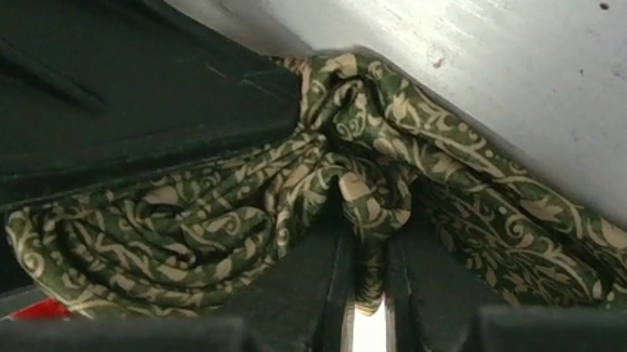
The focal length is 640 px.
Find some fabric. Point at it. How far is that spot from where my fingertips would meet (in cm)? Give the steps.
Where the fingertips would meet: pixel (370, 205), depth ~ 14.9 cm
Fabric: pixel (151, 249), depth ~ 12.2 cm
Forward = object depth - fingertip depth = 12.2 - 14.9 = -2.7 cm
Right of the fingertips ~ -4.1 cm
Down from the fingertips ~ 0.5 cm
Total distance = sqrt(forward**2 + right**2 + down**2) = sqrt((-2.7)**2 + (-4.1)**2 + 0.5**2) = 4.9 cm
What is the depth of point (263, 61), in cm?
12.1
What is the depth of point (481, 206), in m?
0.11
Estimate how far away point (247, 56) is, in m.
0.12
